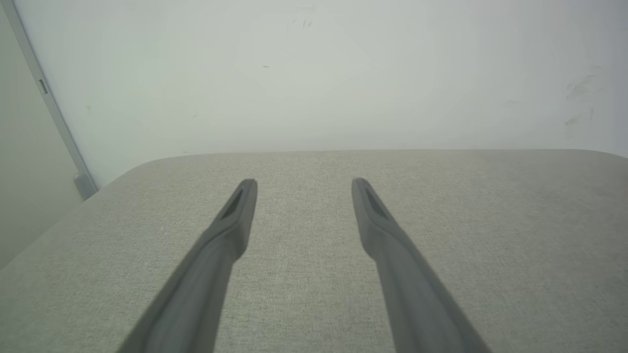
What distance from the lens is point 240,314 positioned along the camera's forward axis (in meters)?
0.21

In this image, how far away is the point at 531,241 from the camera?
26.9 cm

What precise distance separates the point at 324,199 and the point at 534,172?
0.38m

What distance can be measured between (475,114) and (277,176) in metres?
0.59

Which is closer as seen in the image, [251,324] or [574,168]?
[251,324]

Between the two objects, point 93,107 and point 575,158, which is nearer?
point 575,158

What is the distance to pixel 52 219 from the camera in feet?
2.16

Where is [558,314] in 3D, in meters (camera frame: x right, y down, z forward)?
(0.221, 0.133, 0.203)

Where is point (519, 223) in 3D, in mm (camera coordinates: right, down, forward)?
(258, 70, 294)

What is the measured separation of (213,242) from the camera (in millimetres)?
72

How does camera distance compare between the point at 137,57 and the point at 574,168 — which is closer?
the point at 574,168

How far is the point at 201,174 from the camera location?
0.43 metres

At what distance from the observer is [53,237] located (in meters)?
0.31

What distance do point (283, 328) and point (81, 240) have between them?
297mm

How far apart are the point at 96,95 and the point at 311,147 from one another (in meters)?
0.64

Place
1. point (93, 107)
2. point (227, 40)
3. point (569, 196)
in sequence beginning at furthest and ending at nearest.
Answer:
point (93, 107) > point (227, 40) > point (569, 196)

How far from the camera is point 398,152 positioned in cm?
49.9

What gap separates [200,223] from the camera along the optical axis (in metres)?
0.31

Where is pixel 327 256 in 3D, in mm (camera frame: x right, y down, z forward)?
(13, 96, 262)

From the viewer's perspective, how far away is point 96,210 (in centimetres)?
36.2

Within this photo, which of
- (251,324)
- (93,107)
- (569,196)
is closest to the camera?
(251,324)

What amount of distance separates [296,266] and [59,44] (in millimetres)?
862

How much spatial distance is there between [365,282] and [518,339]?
0.435 ft
